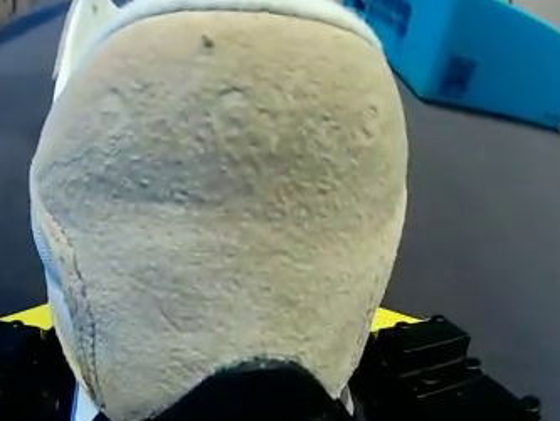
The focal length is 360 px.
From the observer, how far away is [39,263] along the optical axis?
5.82 inches

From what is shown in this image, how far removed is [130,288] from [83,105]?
0.03 meters

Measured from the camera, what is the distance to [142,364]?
2.05 inches

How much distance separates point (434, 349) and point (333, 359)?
32mm

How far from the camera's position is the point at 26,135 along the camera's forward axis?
0.21m

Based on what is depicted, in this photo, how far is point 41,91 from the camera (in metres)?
0.27

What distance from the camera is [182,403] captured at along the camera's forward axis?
5.4cm

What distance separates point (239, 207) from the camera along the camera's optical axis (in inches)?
1.91

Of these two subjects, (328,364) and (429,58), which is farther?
(429,58)

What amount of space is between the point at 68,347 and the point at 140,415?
1.9cm

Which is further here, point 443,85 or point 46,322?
point 443,85

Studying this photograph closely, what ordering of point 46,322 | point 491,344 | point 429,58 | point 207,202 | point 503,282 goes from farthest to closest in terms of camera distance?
1. point 429,58
2. point 503,282
3. point 491,344
4. point 46,322
5. point 207,202

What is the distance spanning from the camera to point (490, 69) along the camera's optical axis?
34.7 centimetres

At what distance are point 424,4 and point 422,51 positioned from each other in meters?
0.06

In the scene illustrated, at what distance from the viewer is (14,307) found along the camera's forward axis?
12.7 centimetres

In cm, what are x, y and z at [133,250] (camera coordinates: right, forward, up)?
(-2.1, 4.8, -0.6)

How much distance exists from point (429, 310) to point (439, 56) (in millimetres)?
288

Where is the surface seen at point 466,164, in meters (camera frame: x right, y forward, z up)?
(0.172, 0.290, 0.036)

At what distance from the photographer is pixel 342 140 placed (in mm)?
49

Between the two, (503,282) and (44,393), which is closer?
(44,393)

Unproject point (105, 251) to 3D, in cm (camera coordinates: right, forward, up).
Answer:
(-2.6, 4.8, -0.7)

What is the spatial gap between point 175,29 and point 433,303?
7.24 inches

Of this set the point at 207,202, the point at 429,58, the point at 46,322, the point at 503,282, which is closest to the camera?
the point at 207,202
